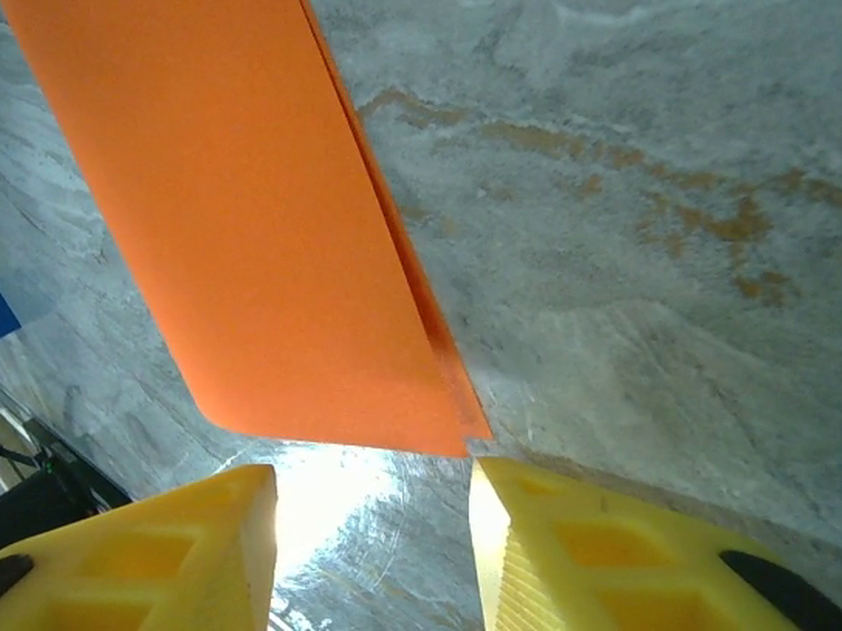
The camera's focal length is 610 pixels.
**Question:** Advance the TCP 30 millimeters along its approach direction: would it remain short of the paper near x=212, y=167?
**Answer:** Yes

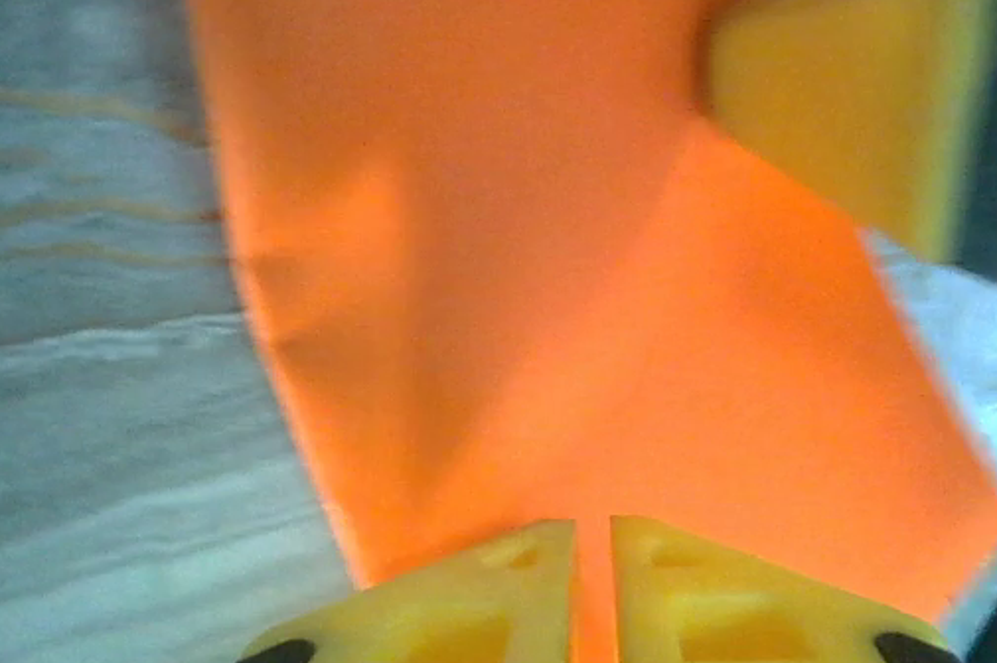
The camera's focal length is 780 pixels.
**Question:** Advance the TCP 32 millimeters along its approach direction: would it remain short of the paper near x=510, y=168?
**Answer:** No

